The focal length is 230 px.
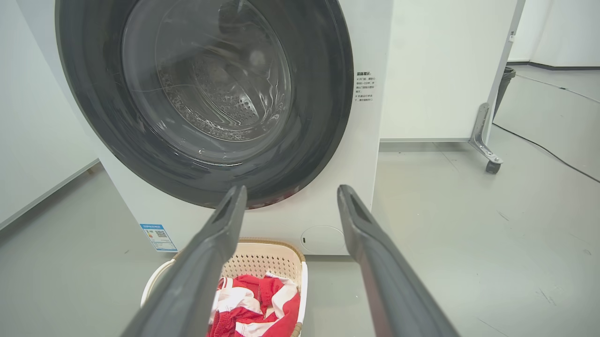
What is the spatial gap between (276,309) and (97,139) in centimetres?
51.8

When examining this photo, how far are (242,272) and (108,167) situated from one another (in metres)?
0.389

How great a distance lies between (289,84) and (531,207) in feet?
2.957

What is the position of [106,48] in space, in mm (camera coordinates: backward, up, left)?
(-367, 230, 322)

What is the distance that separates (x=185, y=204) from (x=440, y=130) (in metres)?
1.077

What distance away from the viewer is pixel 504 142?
1.134 metres

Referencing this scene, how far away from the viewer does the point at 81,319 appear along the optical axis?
1.844ft

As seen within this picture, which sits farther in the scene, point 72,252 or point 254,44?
point 72,252

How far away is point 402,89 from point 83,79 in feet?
3.338

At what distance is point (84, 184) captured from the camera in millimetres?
1209

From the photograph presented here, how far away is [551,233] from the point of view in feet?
2.088

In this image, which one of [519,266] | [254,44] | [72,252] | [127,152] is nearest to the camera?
[254,44]

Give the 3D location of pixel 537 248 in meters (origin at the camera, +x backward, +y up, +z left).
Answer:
(-0.603, -0.171, -0.655)

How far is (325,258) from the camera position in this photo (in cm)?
64.6

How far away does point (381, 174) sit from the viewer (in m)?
0.990

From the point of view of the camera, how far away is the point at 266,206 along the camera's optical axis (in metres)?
0.523

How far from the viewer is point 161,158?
18.38 inches

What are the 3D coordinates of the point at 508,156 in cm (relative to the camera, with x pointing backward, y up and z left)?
(-101.6, 13.7, -94.9)

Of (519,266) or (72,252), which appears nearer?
(519,266)

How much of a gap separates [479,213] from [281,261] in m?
0.669

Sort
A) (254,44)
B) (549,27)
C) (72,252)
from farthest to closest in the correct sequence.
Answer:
1. (549,27)
2. (72,252)
3. (254,44)

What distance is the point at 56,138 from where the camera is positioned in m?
0.970

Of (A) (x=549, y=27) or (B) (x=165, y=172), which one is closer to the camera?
(B) (x=165, y=172)
